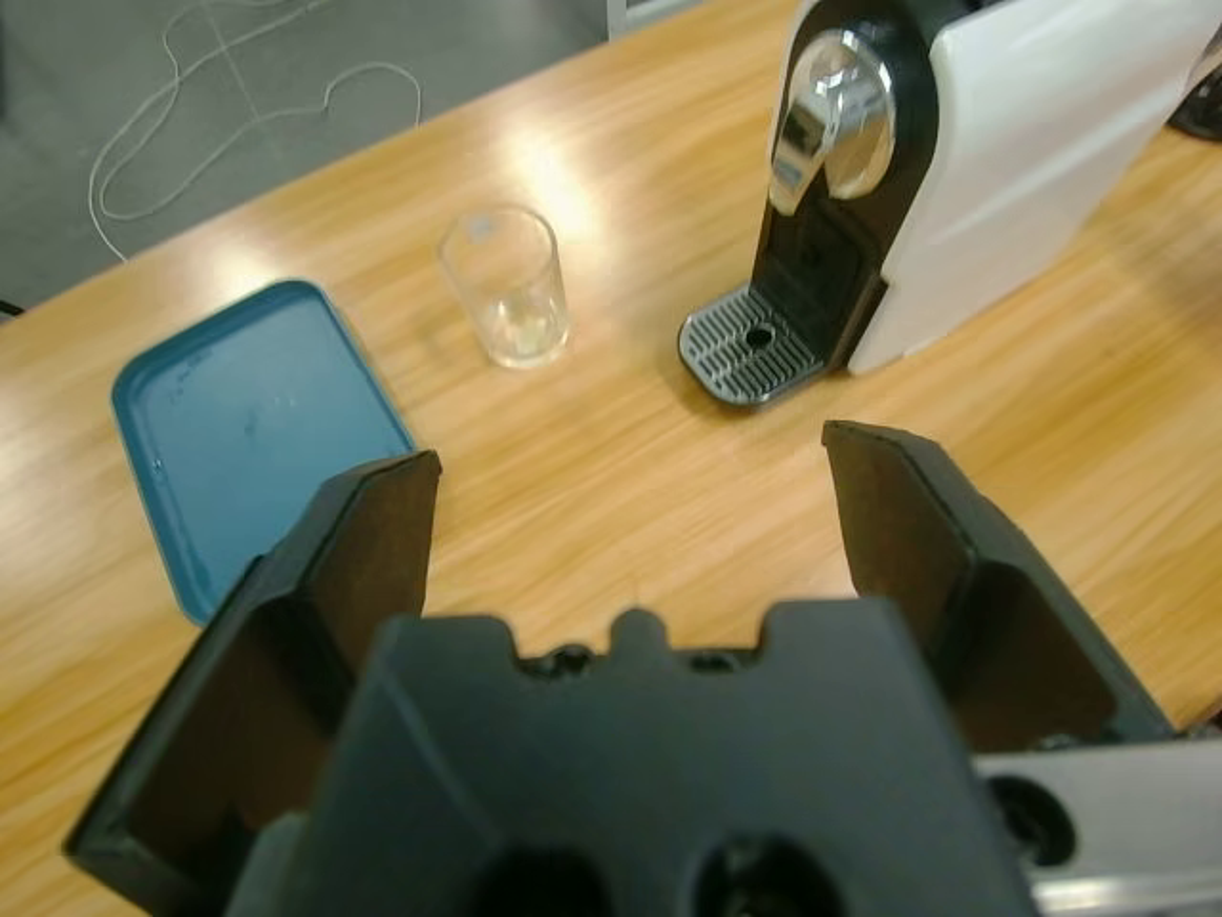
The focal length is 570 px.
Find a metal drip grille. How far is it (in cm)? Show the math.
Pixel: (739, 344)
Opposite edges: (707, 306), (778, 392)
Span in pixels = √((778 - 707)² + (392 - 306)²) = 112 px
Real span ≈ 7.8 cm
Distance from the camera = focal length × real span / span in pixels = 570 × 7.8 / 112 = 39.7 cm
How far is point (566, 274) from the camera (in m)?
0.438
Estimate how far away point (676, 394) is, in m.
0.395
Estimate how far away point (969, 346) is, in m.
0.396
